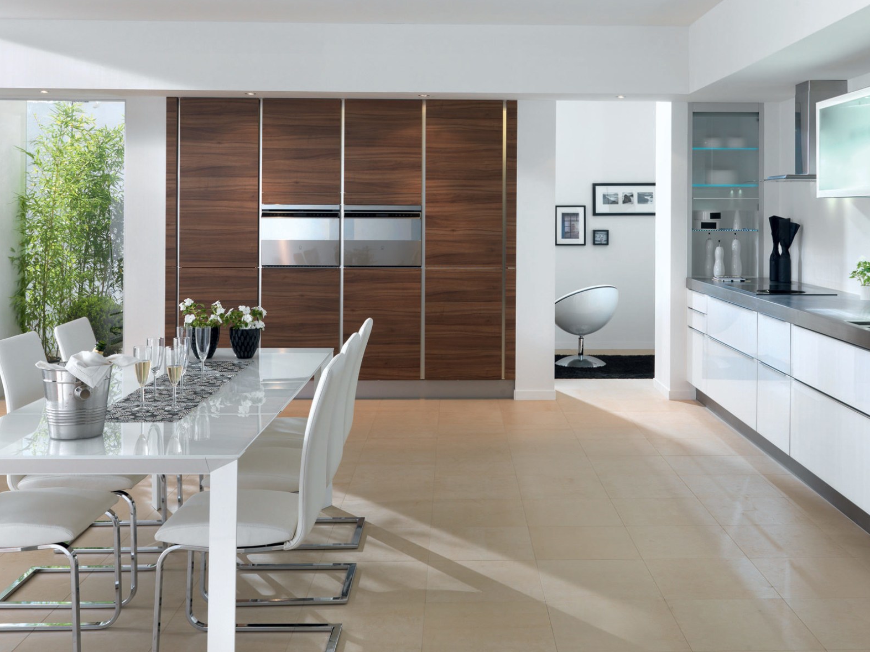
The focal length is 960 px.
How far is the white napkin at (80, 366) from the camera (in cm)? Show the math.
Endpoints: (36, 364), (137, 361)
Actual size ≈ 27.7 cm
Apparent size = sqrt((137 - 36)^2 + (364 - 361)^2) = 101 px
Distance = focal length * actual size / apparent size = 960 * 27.7 / 101 = 263.3 cm
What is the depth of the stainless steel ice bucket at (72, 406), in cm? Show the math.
Endpoints: (58, 364), (58, 439)
Actual size ≈ 20.5 cm
Apparent size = 439 - 364 = 75 px
Distance = focal length * actual size / apparent size = 960 * 20.5 / 75 = 262.4 cm
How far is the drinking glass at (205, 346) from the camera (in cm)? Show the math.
Endpoints: (203, 327), (203, 366)
Actual size ≈ 16.6 cm
Apparent size = 366 - 327 = 39 px
Distance = focal length * actual size / apparent size = 960 * 16.6 / 39 = 408.6 cm
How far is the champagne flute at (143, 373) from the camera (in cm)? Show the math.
Endpoints: (139, 346), (142, 401)
Actual size ≈ 17.6 cm
Apparent size = sqrt((142 - 139)^2 + (401 - 346)^2) = 55 px
Distance = focal length * actual size / apparent size = 960 * 17.6 / 55 = 307.2 cm
